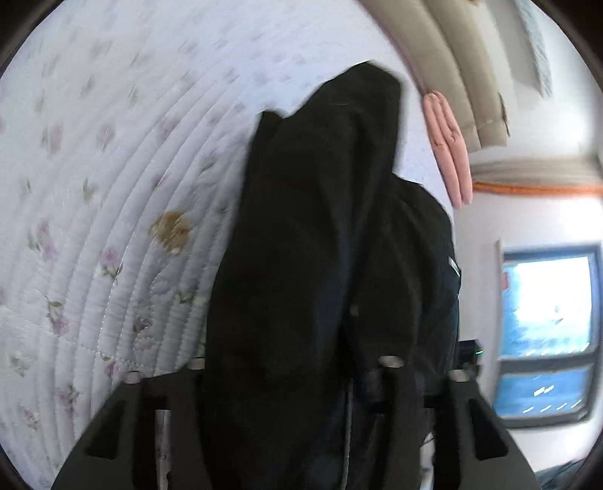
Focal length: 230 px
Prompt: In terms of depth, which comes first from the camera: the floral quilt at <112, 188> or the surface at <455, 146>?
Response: The floral quilt at <112, 188>

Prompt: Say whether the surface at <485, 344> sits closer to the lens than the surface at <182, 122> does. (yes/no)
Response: No

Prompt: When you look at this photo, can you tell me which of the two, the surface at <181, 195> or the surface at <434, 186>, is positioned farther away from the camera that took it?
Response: The surface at <434, 186>

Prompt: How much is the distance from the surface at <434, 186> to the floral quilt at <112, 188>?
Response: Roughly 37.1in

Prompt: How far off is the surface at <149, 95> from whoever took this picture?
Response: Roughly 3.8in

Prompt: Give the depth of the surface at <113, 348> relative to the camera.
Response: Roughly 3.4in

